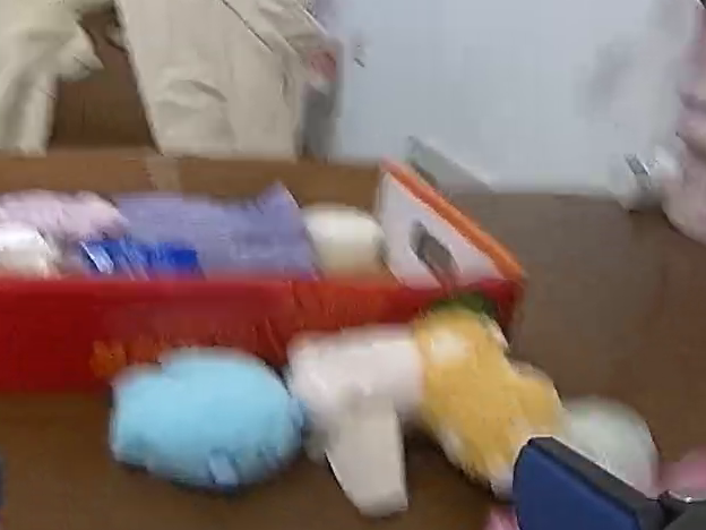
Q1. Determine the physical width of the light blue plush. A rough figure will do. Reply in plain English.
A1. The true width of the light blue plush is 85 millimetres.

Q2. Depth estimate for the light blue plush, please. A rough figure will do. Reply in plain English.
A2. The camera is separated from the light blue plush by 359 millimetres.

